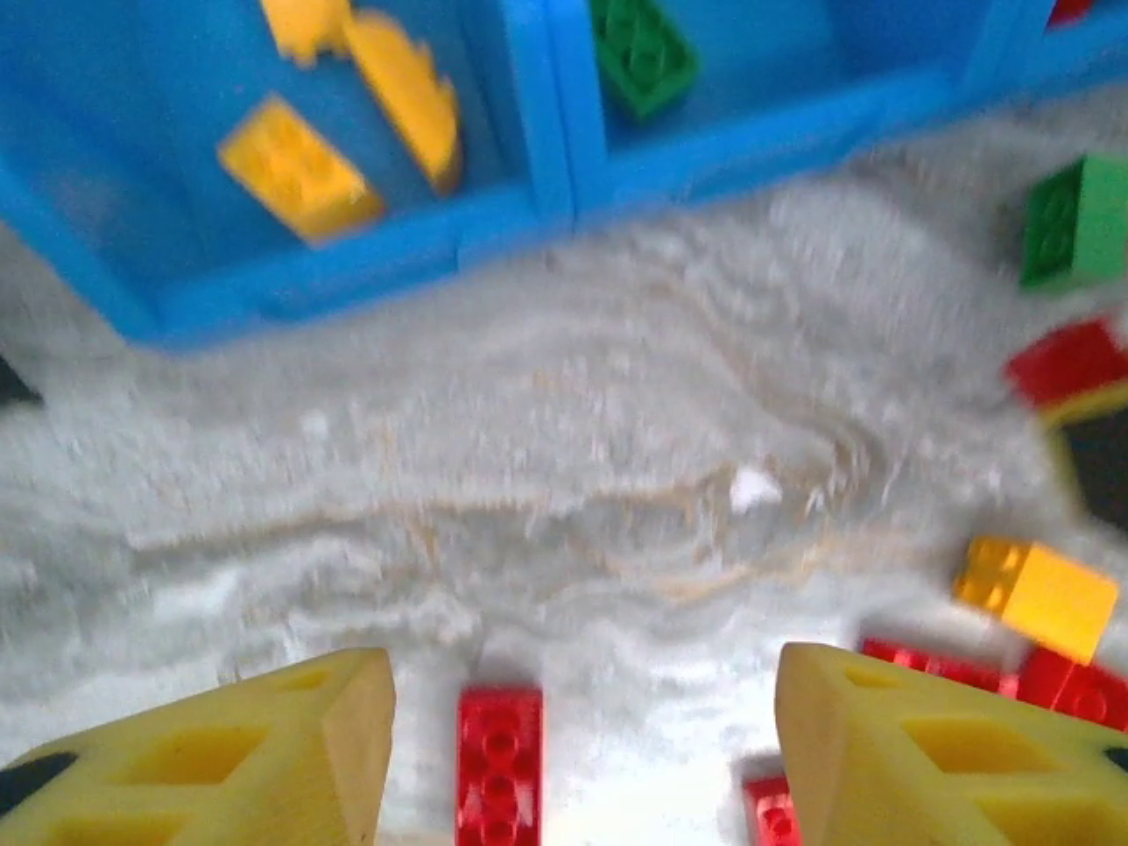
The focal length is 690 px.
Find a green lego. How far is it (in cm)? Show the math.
Location: (1076, 245)
Opposite edges: (1075, 163), (1075, 286)
Span in the image = 286 - 163 = 123 px
True span ~ 4.9 cm
Depth = focal length * true span / span in the image = 690 * 4.9 / 123 = 27.5 cm
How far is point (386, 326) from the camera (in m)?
0.28
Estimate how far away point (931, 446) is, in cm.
29.1
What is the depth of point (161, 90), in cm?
27.3
